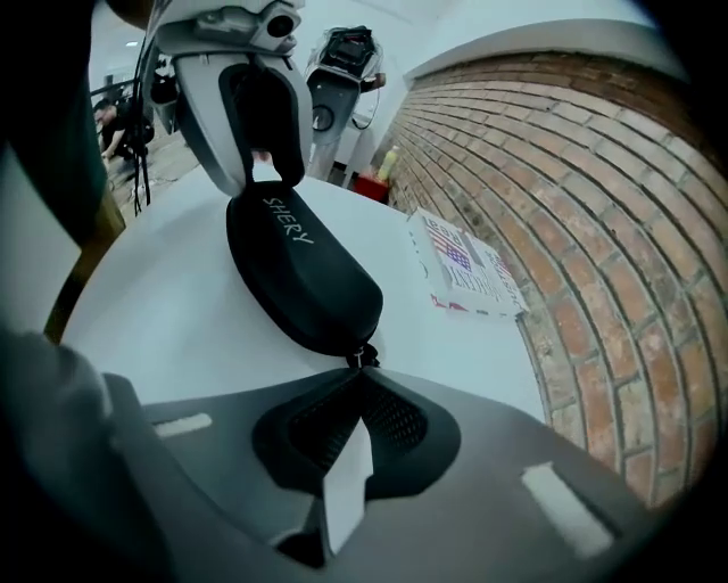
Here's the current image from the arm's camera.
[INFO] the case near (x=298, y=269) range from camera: 3 inches
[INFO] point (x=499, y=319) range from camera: 10 inches
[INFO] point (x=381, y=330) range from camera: 6 inches
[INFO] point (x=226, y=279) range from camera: 5 inches
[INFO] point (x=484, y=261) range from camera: 11 inches
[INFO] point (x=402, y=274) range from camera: 8 inches
